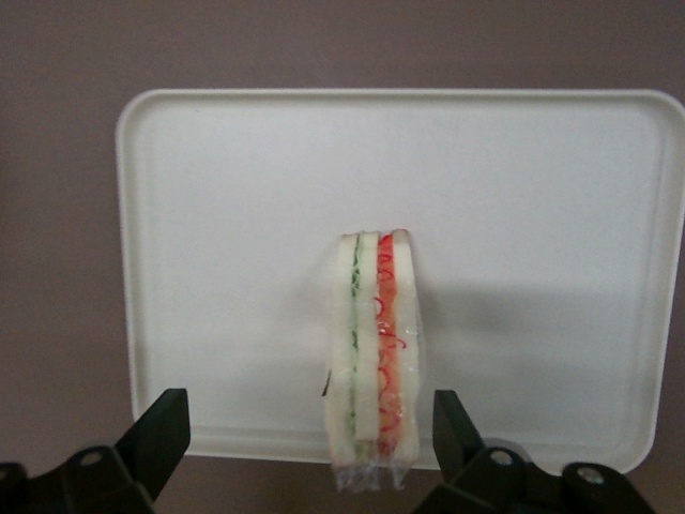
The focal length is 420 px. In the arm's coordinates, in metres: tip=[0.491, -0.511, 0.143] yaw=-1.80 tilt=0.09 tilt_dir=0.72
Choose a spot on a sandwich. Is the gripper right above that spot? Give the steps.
Sandwich: at (375, 359)
Spot straight below the gripper: (331, 344)
Offset right in the image ≈ 0.024 m
Offset up in the image ≈ -0.005 m
Image right, in the arm's axes = (cos(yaw), sin(yaw)) = (cos(-1.80), sin(-1.80)) = (-0.227, -0.974)
Image up, in the arm's axes = (-sin(yaw), cos(yaw)) = (0.974, -0.227)
Move = offset right * image right + offset up * image up = 0.024 * (-0.227, -0.974) + (-0.005) * (0.974, -0.227) = (-0.010, -0.022) m
Target = tip + move = (0.491, -0.511) + (-0.010, -0.022) = (0.481, -0.533) m
Length of the move = sqrt((-0.010)^2 + (-0.022)^2) = 0.024 m
Lined up (within 0.02 m)? 0.024 >= 0.02, so no
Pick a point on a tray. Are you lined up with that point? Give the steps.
Tray: at (215, 215)
Spot straight below the gripper: (331, 344)
Offset right in the image ≈ -0.089 m
Offset up in the image ≈ 0.072 m
Image right, in the arm's axes = (cos(yaw), sin(yaw)) = (cos(-1.80), sin(-1.80)) = (-0.227, -0.974)
Image up, in the arm's axes = (-sin(yaw), cos(yaw)) = (0.974, -0.227)
Move = offset right * image right + offset up * image up = -0.089 * (-0.227, -0.974) + 0.072 * (0.974, -0.227) = (0.090, 0.070) m
Target = tip + move = (0.491, -0.511) + (0.090, 0.070) = (0.581, -0.441) m
Length of the move = sqrt(0.090^2 + 0.070^2) = 0.114 m
Lined up (within 0.02 m)? 0.114 >= 0.02, so no
